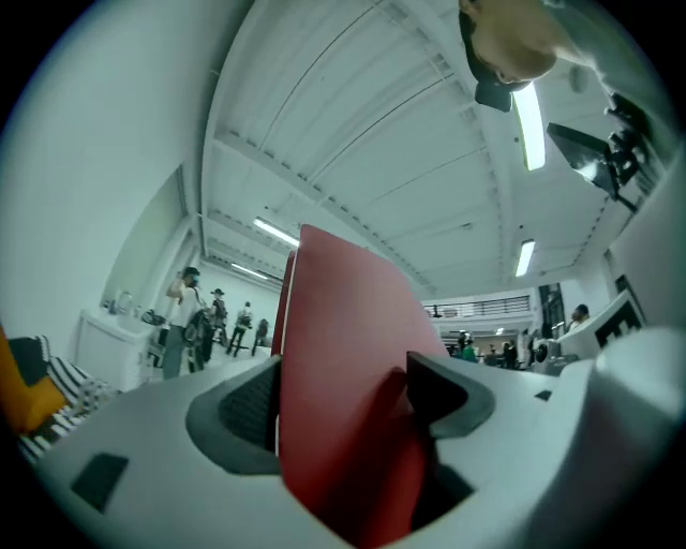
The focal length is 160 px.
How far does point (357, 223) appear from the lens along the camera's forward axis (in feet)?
7.880

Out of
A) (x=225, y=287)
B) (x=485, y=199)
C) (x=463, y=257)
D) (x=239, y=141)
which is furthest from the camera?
(x=225, y=287)

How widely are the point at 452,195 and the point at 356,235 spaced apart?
1.431 meters

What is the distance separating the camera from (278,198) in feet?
7.241

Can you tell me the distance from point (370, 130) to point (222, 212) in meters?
2.981

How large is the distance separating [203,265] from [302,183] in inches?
175.89

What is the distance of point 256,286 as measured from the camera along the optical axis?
16.868 ft

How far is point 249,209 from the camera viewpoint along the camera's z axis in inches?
98.31

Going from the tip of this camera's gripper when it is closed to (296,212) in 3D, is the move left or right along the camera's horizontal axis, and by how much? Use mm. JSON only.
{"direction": "left", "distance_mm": 757}

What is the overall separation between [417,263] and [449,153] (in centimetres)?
234.3

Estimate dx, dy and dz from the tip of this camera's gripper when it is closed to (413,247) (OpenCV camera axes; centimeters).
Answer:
(126.4, -60.8, 269.1)

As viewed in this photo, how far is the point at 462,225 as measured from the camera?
80.33 inches

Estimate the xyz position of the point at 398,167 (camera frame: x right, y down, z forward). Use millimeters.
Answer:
(591, -1183, 1511)

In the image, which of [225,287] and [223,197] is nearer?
[223,197]

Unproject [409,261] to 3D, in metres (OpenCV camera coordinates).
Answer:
(1.407, -0.348, 3.280)

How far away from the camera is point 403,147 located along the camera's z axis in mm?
1283

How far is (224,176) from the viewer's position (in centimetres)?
180.7

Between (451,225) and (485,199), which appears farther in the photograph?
(451,225)

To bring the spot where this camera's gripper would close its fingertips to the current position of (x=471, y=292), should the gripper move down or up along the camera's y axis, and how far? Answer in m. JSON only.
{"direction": "down", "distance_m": 0.362}

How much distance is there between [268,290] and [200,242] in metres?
2.624

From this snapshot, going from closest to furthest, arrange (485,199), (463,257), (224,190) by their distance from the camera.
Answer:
(485,199) → (224,190) → (463,257)

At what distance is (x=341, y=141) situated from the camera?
1.326 metres

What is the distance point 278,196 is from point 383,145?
1.596 metres

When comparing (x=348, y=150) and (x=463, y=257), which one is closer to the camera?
(x=348, y=150)

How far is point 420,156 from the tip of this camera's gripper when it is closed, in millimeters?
1920

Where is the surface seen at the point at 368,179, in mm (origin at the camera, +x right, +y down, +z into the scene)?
(292, -1145, 1723)

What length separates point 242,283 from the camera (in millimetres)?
4862
